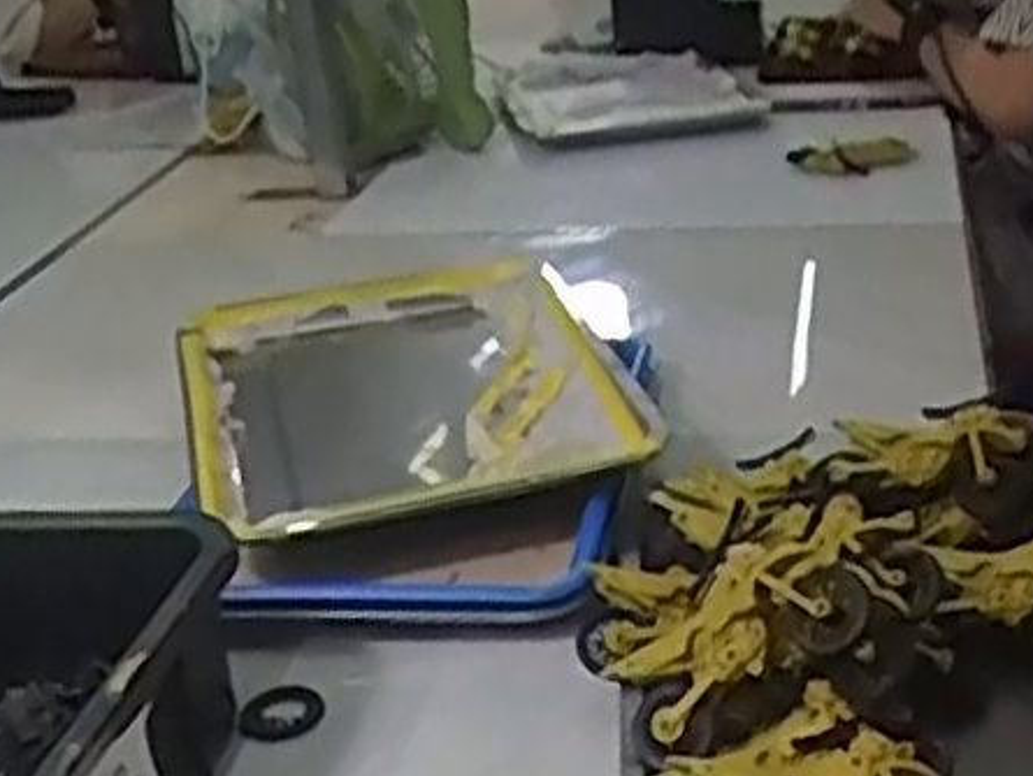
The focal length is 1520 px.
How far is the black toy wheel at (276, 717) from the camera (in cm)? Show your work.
Endpoints: (237, 724), (325, 705)
Real size ≈ 4.4 cm
Size in pixels = √((325 - 237)² + (724 - 705)²) = 90 px
Depth = focal length × real size / size in pixels = 1520 × 4.4 / 90 = 74.3 cm
